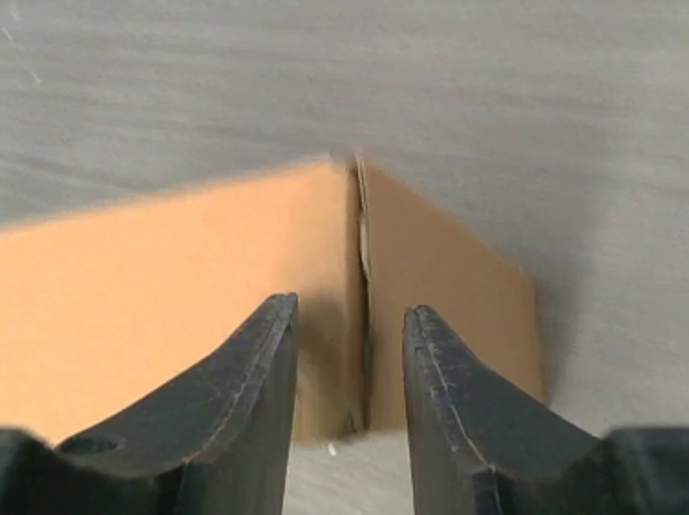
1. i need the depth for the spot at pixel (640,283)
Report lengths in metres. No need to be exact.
The spot at pixel (640,283) sits about 0.30m away.
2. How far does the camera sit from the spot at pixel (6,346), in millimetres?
About 193mm.
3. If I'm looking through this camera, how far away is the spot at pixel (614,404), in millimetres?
Roughly 291mm from the viewpoint.
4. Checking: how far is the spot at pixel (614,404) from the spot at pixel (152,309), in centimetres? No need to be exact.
Best guess: 20cm.
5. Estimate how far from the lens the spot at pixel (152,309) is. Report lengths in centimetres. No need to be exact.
About 17cm.
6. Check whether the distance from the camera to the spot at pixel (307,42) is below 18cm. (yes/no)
No.
